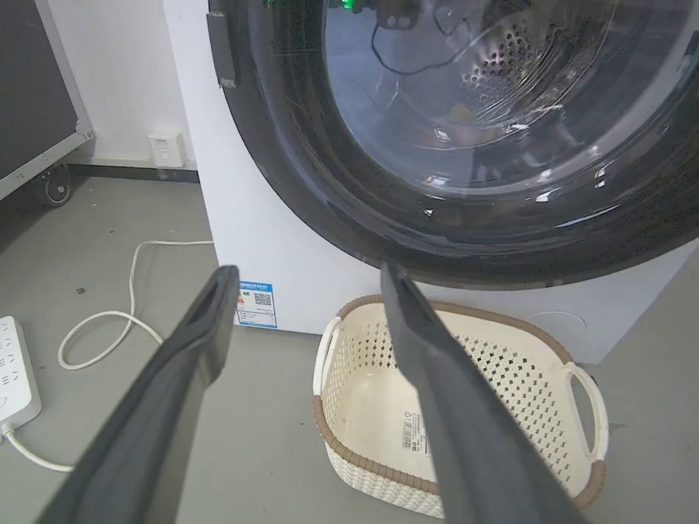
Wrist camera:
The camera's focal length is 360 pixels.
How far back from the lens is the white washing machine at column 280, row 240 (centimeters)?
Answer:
48.5
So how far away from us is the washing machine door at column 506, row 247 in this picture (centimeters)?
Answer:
40.3
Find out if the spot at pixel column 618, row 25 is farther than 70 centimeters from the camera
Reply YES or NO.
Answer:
NO.
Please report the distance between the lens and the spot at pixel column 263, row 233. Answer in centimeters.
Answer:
48.0
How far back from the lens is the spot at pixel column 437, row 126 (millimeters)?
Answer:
396
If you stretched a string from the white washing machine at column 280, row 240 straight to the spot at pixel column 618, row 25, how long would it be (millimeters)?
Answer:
414
